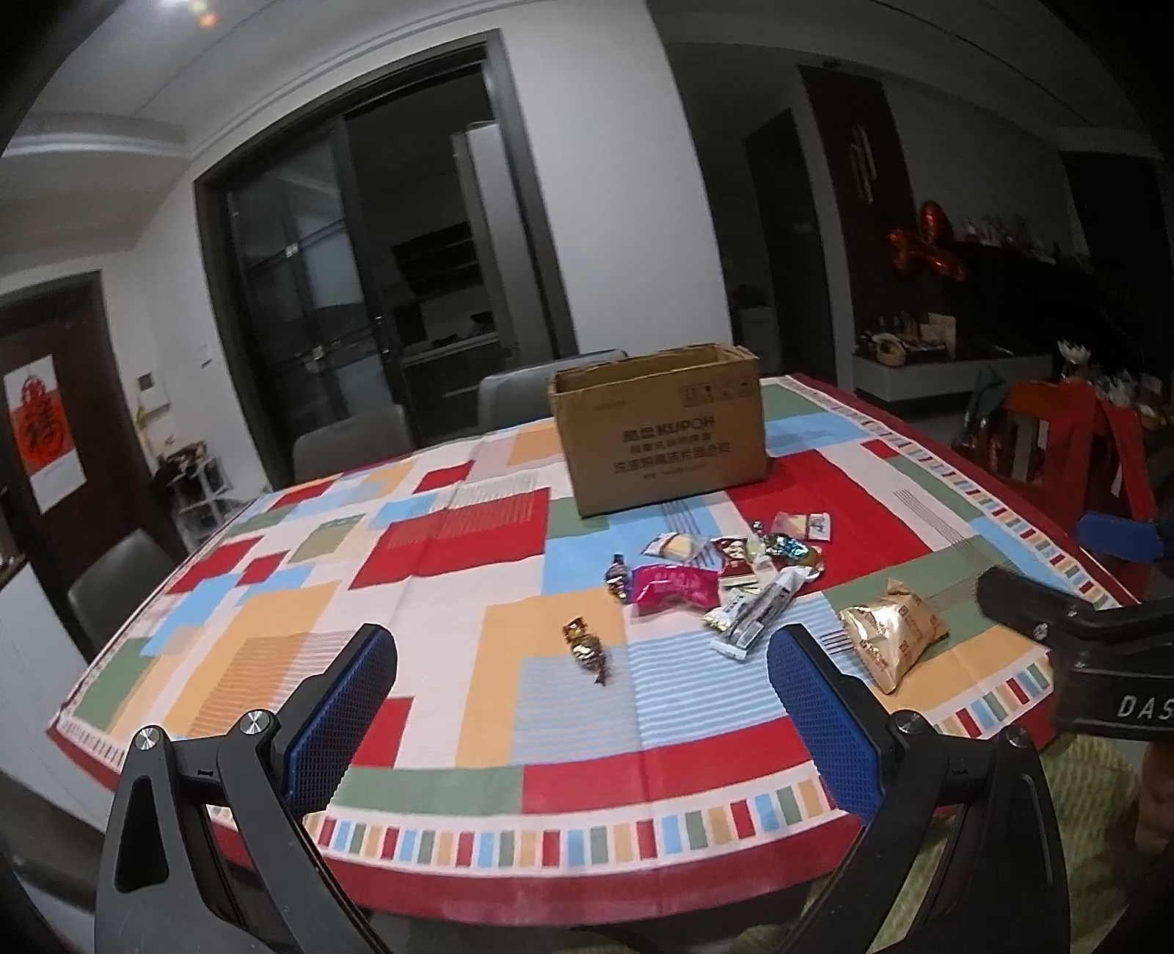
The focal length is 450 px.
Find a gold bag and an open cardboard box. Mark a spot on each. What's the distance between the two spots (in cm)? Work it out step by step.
Gold bag: pixel (892, 635), depth ≈ 23.8 cm
Open cardboard box: pixel (657, 434), depth ≈ 48.5 cm
Offset across the image ≈ 20.3 cm
Depth offset = 48.5 - 23.8 = 24.7 cm
Distance = √(offset across the image² + depth offset²) = √(20.3² + 24.7²) = 32.0 cm
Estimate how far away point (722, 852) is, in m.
0.176
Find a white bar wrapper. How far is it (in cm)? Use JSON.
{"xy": [760, 613], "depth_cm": 31.3}
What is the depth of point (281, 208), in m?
1.363
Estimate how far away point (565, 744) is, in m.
0.267
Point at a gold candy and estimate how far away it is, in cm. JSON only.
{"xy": [585, 650], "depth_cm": 32.6}
